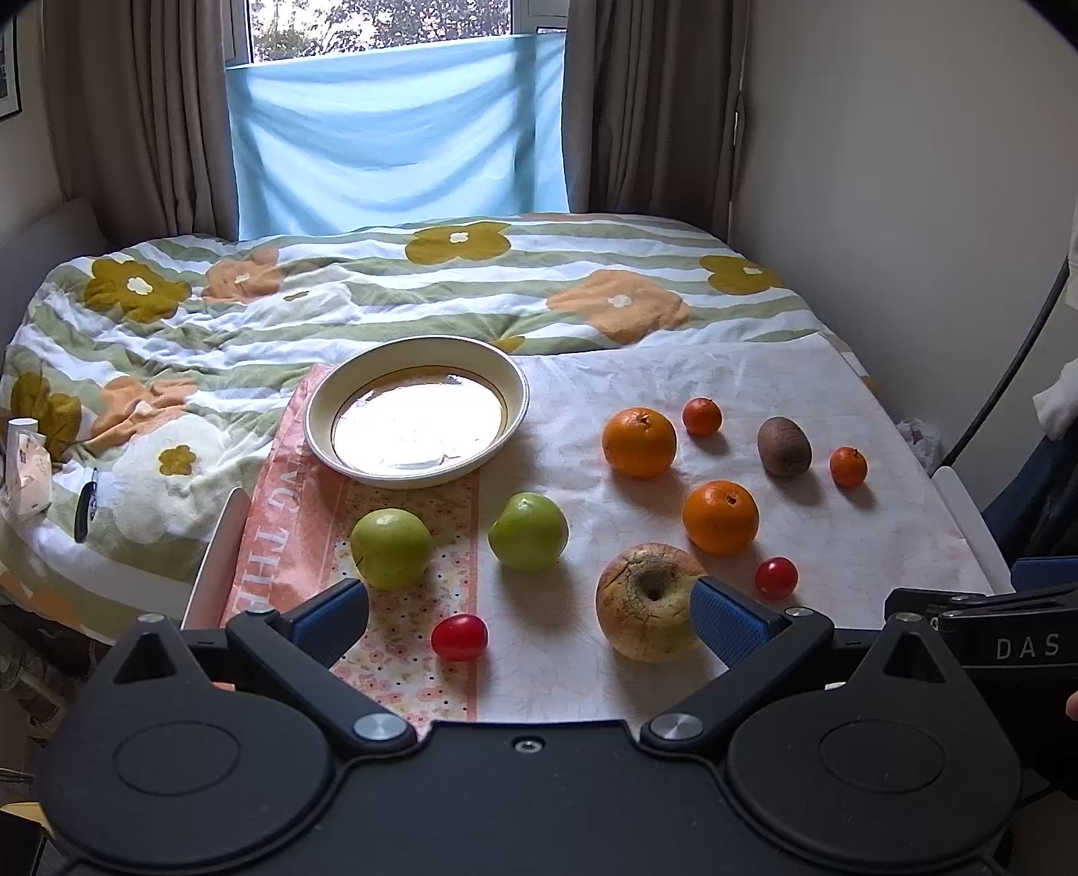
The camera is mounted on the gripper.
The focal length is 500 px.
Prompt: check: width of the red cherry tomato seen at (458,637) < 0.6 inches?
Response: No

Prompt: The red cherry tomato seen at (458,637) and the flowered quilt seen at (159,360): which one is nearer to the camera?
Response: The red cherry tomato

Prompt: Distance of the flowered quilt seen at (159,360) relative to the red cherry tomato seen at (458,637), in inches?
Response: 39.7 inches

